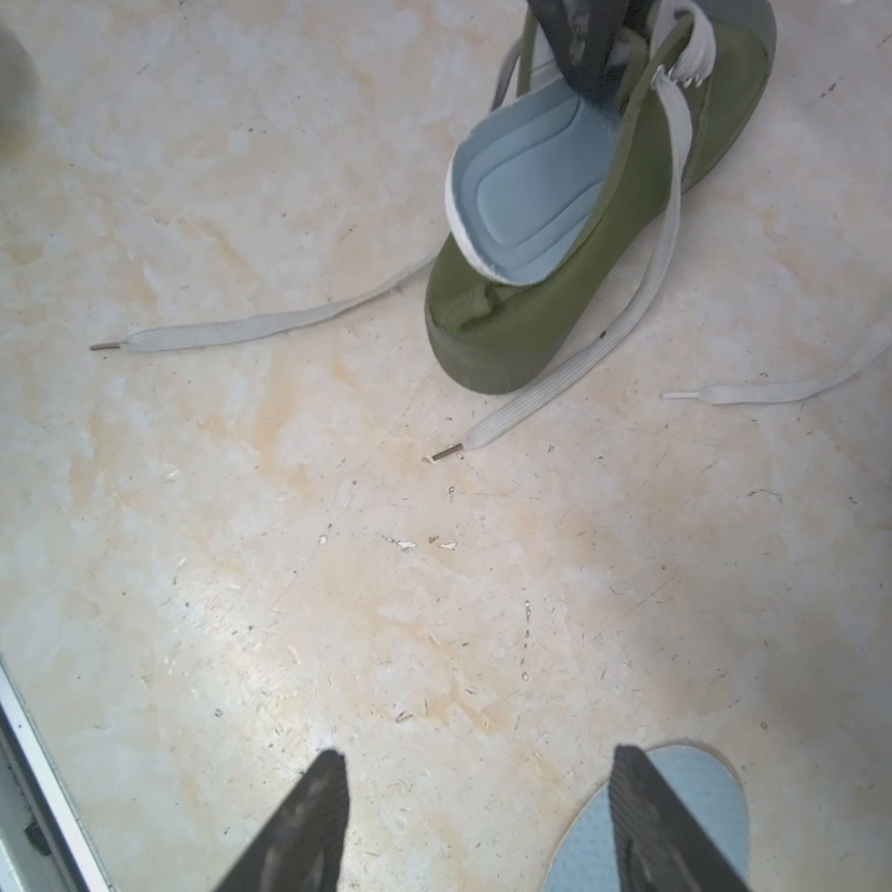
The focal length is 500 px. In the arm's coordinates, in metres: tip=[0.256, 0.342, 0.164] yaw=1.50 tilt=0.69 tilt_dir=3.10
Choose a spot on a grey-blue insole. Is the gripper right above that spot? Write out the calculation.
Grey-blue insole: at (531, 162)
Spot straight below the gripper: (490, 656)
Error right in the image ≈ 0.017 m
Error up in the image ≈ 0.208 m
Image right, in the arm's axes = (cos(yaw), sin(yaw)) = (cos(1.50), sin(1.50)) = (0.071, 0.997)
Image up, in the arm's axes = (-sin(yaw), cos(yaw)) = (-0.997, 0.071)
Move = error right × image right + error up × image up = 0.017 × (0.071, 0.997) + 0.208 × (-0.997, 0.071) = (-0.206, 0.032) m
New position = tip + move = (0.256, 0.342) + (-0.206, 0.032) = (0.050, 0.374) m
Length of the move = √((-0.206)² + 0.032²) = 0.208 m
Lined up (within 0.02 m)? 0.208 ≥ 0.02, so no
